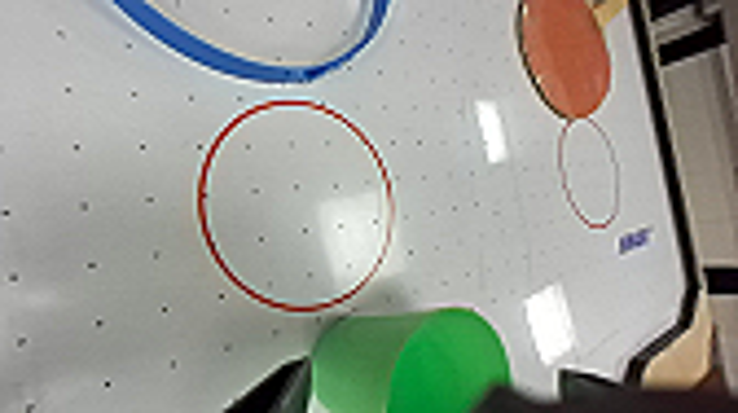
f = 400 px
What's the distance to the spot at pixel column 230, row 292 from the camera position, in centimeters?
20.7 centimeters
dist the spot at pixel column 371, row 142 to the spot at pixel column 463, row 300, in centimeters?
14.2 centimeters
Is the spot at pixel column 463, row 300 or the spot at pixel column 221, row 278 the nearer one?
the spot at pixel column 221, row 278
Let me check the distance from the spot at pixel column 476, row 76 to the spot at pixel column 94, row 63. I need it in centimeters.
28.4 centimeters
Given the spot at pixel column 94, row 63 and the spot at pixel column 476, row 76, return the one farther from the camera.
the spot at pixel column 476, row 76
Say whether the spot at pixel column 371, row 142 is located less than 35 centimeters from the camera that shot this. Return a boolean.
true
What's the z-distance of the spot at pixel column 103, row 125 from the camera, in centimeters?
18.4 centimeters
